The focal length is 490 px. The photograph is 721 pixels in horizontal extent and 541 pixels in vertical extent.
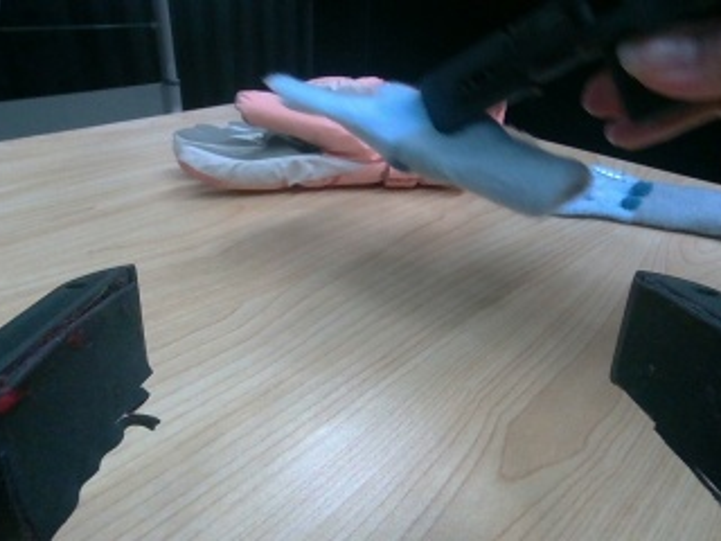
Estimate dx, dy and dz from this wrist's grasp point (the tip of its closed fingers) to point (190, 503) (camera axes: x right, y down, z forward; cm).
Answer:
(-5.3, 6.1, 2.5)

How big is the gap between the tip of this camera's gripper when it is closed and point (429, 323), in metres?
0.111

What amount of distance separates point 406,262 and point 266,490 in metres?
0.150

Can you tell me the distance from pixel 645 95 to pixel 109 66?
3.886ft

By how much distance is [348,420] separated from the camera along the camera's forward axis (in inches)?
6.64

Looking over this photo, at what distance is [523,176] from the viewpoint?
0.641 feet

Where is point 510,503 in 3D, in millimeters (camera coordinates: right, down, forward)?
(44, 69, 146)

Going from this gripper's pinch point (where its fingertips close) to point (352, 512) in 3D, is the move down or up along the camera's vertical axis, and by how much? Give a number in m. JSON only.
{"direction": "down", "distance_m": 0.063}

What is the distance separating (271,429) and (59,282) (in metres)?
0.141

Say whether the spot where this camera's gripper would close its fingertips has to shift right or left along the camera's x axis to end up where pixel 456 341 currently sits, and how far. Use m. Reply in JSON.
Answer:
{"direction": "right", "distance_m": 0.037}

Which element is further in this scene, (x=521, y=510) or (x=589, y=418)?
(x=589, y=418)

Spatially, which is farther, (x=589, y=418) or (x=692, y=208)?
(x=692, y=208)

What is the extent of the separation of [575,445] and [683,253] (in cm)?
18.5

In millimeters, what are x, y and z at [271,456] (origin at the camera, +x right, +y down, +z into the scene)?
(-29, 59, 154)

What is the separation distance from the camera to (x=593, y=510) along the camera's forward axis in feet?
0.481

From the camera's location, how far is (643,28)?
149 mm

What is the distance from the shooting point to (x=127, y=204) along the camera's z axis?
0.309 meters

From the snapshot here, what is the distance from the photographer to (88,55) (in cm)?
103.0

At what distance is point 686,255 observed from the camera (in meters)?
0.292

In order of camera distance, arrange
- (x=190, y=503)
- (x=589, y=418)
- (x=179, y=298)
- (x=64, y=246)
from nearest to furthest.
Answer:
(x=190, y=503) < (x=589, y=418) < (x=179, y=298) < (x=64, y=246)

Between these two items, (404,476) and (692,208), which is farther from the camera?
(692,208)

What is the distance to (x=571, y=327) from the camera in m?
0.225

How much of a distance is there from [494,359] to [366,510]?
0.286 ft

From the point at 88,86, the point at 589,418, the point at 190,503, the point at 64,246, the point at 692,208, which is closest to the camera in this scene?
the point at 190,503

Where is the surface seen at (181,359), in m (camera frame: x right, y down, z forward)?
(-0.071, 0.035, 0.188)

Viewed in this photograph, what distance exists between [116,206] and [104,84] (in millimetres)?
954

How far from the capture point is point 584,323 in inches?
8.95
